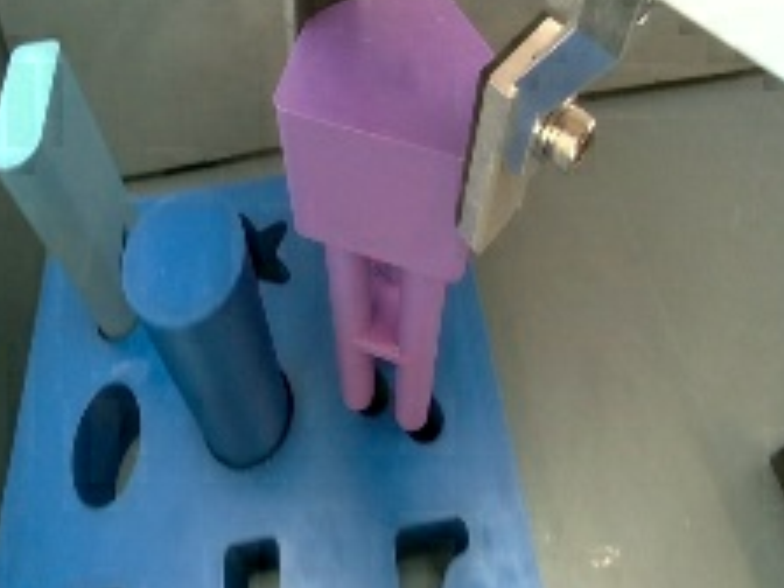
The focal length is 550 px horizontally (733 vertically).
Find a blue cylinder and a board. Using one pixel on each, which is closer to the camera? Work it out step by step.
Blue cylinder: at (211, 327), depth ≈ 17.3 cm
Board: at (134, 561), depth ≈ 23.2 cm
Depths: 17.3 < 23.2
Answer: blue cylinder
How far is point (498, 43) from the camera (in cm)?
39.0
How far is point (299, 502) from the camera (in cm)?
24.1
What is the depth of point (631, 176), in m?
0.377
